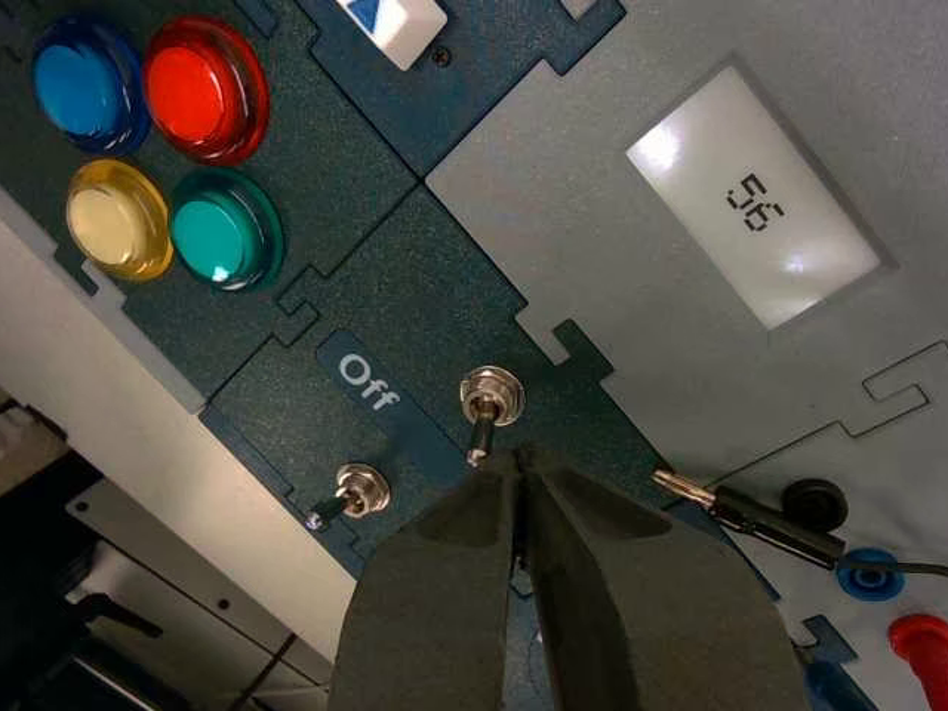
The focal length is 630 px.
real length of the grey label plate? about 5.2 cm
